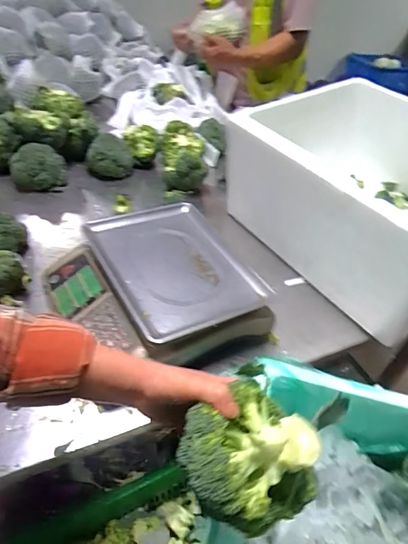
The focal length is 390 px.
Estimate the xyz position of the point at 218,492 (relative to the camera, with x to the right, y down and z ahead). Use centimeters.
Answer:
(1.2, 18.2, 30.4)

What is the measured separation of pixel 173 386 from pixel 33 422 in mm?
323

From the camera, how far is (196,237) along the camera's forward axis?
80.0 centimetres

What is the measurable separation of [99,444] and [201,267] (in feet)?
1.144

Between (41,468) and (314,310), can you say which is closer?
(41,468)

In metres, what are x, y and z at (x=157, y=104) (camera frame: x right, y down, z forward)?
(-0.157, -0.568, 1.411)

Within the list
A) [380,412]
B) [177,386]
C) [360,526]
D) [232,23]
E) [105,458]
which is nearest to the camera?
[177,386]

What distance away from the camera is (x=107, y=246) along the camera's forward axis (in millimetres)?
753

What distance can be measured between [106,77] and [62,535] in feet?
4.754

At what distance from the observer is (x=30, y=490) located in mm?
991

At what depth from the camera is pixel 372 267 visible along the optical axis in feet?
2.332

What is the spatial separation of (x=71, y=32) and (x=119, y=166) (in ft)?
2.417

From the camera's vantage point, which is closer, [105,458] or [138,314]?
[138,314]

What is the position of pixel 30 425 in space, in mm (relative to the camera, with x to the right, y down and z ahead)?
(-258, 230, 570)

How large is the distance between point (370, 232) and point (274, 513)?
49.8 cm

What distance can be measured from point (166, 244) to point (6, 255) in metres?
0.289

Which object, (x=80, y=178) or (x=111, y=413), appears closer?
(x=111, y=413)

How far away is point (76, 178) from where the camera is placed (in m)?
1.132

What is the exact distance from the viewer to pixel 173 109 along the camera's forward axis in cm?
135.3

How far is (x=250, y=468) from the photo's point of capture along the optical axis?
329 millimetres

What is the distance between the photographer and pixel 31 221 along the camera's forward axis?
99.5 centimetres

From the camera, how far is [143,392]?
38.2 centimetres

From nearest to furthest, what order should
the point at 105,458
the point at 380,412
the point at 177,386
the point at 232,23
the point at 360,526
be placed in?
1. the point at 177,386
2. the point at 360,526
3. the point at 380,412
4. the point at 105,458
5. the point at 232,23
